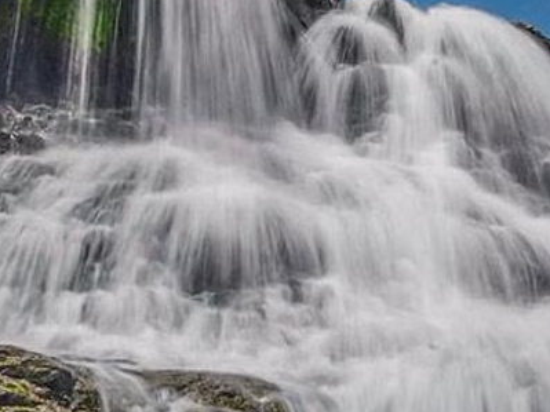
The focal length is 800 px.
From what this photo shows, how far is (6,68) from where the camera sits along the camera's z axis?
19.6 m

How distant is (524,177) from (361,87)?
497cm

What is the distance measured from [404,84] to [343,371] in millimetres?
12768

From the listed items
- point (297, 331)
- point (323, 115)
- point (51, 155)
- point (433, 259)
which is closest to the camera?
point (297, 331)

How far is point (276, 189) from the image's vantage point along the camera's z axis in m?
15.4

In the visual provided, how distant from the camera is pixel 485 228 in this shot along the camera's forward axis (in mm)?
14331

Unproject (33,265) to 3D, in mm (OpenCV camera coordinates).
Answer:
(-3264, 779, 12658)

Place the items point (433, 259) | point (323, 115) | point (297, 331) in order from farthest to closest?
1. point (323, 115)
2. point (433, 259)
3. point (297, 331)

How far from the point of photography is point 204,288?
12.4 m

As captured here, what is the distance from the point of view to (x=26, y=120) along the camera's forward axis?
1857 centimetres

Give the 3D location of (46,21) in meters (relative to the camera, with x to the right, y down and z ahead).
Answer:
(-5.12, -4.35, 20.02)

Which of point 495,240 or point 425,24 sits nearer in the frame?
point 495,240

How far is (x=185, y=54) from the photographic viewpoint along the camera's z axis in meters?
20.6

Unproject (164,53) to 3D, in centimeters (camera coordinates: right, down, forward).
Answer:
(-257, -379, 2053)

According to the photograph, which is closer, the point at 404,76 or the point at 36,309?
the point at 36,309

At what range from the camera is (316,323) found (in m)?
11.5

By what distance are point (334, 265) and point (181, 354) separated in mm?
3289

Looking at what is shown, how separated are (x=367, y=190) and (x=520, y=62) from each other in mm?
10812

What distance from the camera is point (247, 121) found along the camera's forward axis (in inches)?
795

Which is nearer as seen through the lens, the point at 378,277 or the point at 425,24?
the point at 378,277

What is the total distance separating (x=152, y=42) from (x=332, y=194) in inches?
296

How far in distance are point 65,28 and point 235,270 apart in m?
10.1

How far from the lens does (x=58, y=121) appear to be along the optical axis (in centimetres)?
1880
